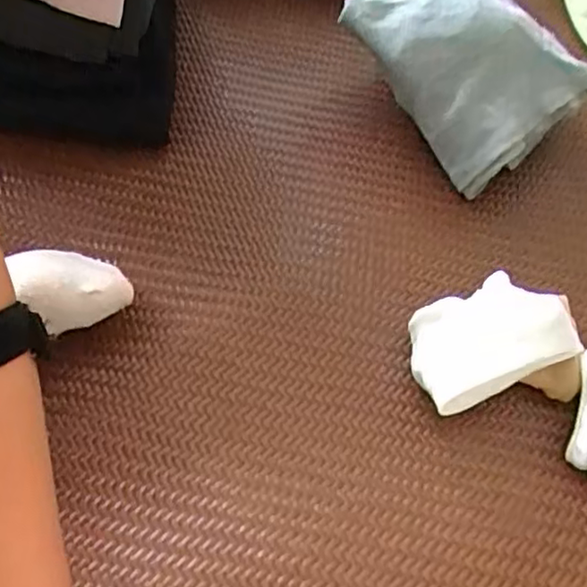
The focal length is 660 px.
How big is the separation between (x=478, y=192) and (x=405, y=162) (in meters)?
0.059

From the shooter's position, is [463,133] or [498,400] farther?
[463,133]

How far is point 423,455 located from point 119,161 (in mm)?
303

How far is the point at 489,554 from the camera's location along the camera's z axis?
1.186 ft

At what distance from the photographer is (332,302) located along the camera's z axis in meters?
0.441

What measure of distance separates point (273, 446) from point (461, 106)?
0.918ft

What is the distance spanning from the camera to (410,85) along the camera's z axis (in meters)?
0.494

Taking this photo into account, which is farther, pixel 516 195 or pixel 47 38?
pixel 516 195

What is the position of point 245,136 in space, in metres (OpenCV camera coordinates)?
(-0.038, -0.125, 0.524)

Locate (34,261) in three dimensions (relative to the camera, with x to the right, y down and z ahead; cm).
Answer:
(-15.7, -1.9, 39.3)

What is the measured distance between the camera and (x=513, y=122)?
48.9 cm

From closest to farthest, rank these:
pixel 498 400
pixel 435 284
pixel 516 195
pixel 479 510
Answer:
1. pixel 479 510
2. pixel 498 400
3. pixel 435 284
4. pixel 516 195

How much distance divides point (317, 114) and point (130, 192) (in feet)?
0.584

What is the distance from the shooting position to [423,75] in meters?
0.484

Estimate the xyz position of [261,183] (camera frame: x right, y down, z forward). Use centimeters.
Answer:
(-2.4, -8.2, 49.4)

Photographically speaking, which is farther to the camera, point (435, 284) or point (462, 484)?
point (435, 284)

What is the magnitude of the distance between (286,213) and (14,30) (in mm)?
214

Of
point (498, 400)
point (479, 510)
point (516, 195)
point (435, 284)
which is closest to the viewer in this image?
point (479, 510)

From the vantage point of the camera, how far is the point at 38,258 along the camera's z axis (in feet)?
1.310

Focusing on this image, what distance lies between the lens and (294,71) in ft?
1.891

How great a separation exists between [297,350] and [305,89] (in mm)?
256

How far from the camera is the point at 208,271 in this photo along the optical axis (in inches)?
17.71

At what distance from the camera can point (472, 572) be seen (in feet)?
1.162
